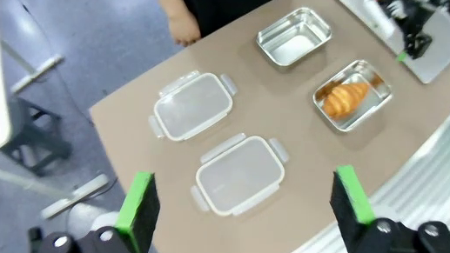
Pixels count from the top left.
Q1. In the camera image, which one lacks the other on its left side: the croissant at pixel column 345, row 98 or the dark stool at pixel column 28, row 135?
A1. the dark stool

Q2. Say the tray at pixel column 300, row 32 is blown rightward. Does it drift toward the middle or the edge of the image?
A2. the edge

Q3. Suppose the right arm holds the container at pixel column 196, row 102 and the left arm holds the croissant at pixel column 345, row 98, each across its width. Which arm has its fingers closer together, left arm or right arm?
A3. left arm

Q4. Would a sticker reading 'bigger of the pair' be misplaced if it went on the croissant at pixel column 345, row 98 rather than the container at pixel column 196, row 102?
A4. yes

